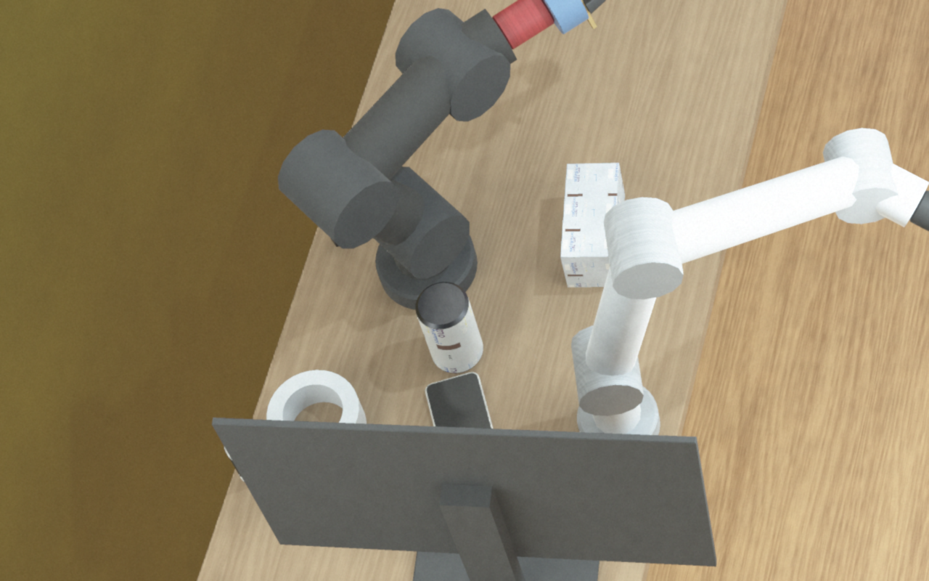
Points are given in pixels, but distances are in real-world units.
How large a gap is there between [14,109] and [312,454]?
0.674 meters

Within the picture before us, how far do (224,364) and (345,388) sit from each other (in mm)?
855

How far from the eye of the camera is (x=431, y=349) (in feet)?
9.230

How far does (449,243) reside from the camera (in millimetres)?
2818

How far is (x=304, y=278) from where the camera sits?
2.953m

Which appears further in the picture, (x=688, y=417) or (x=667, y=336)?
(x=688, y=417)

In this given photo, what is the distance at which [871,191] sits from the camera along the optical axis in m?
2.561

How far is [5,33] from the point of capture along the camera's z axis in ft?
9.056

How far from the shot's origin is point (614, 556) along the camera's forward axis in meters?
2.579

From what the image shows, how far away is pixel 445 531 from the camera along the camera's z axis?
8.453 ft

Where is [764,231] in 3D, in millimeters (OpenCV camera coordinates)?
(329, -65, 2496)

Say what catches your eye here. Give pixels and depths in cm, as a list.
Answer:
- can (449, 327): 274.4 cm

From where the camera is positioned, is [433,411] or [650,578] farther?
[650,578]

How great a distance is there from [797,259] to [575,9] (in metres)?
1.263

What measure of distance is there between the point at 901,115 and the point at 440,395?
1506mm

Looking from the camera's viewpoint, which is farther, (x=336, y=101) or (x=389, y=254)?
(x=336, y=101)

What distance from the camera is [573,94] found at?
3.030m

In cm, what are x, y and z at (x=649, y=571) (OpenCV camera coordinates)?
(29.8, 45.3, 366.6)
